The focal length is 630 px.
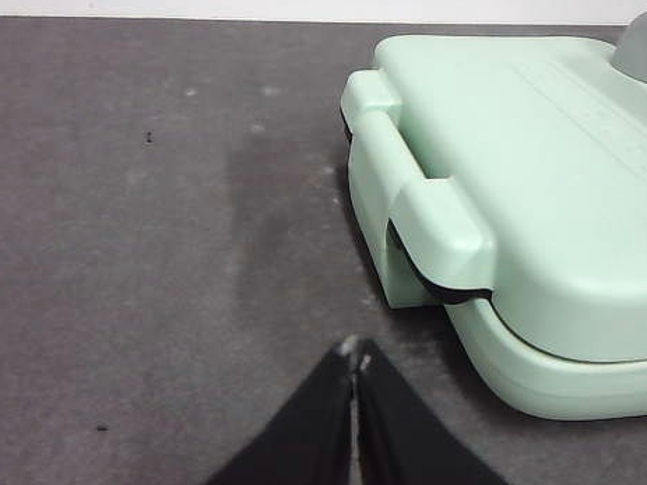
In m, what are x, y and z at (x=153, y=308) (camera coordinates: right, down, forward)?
(-0.080, 0.031, 0.307)

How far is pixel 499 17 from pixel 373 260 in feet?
1.643

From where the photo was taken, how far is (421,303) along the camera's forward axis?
1.004 feet

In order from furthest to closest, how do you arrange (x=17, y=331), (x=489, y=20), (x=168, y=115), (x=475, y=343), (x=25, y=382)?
1. (x=489, y=20)
2. (x=168, y=115)
3. (x=17, y=331)
4. (x=25, y=382)
5. (x=475, y=343)

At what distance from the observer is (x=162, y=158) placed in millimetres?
422

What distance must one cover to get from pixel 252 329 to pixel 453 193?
11.4 cm

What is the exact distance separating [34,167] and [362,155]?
216 millimetres

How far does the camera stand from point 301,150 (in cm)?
44.4

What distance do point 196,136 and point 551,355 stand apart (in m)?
0.309

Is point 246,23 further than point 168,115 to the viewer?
Yes

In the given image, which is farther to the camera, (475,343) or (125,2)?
(125,2)

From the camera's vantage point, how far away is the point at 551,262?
0.212 m

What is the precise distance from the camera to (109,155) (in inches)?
16.58

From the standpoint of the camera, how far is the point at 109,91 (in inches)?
19.90

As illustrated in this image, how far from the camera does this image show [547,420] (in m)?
0.264

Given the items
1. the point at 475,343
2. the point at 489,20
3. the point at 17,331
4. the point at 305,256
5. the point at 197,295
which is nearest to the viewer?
the point at 475,343

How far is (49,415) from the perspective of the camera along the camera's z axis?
256 mm

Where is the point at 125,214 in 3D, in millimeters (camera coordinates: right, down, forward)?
(-113, -16, 368)

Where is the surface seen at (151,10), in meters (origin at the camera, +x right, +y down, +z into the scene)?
(-0.176, -0.238, 0.651)

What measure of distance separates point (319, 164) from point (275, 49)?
22.8 centimetres

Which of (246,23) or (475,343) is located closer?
(475,343)

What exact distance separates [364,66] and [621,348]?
426 mm

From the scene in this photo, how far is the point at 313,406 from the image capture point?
95 mm
